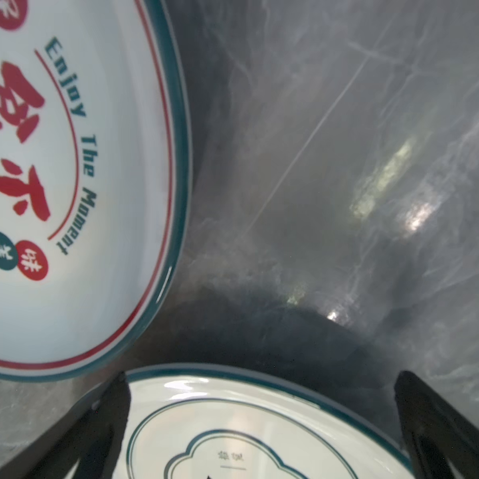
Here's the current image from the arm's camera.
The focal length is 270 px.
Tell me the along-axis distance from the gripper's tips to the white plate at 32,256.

approximately 0.047 m

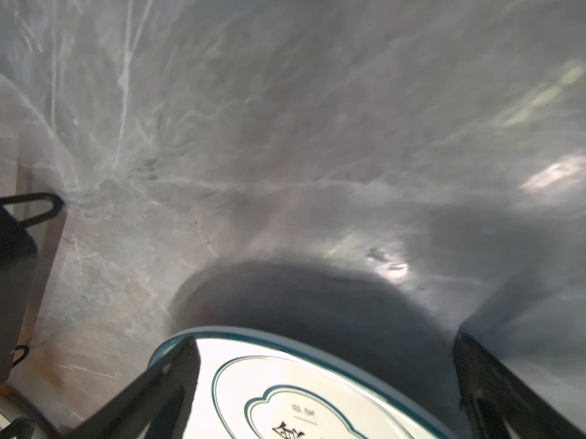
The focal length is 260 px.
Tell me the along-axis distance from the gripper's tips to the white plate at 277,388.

approximately 0.019 m

